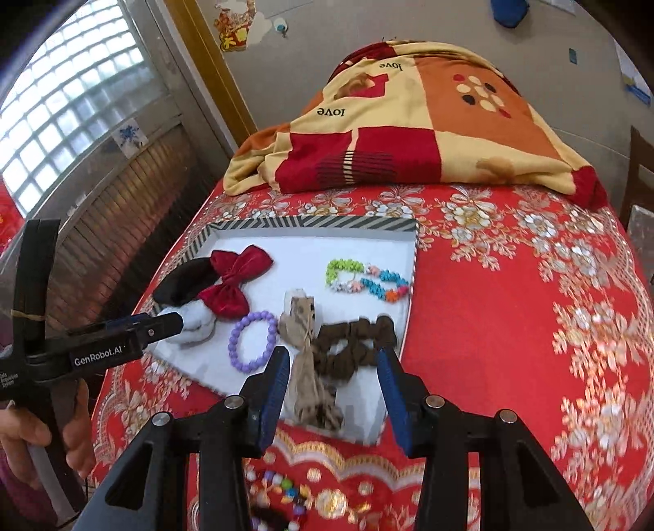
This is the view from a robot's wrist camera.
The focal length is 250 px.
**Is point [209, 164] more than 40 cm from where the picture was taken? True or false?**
true

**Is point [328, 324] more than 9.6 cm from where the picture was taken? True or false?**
true

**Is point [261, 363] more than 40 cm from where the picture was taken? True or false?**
false

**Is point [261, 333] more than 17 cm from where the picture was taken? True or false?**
true

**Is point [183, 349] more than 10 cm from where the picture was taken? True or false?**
true

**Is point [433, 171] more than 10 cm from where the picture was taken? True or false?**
true

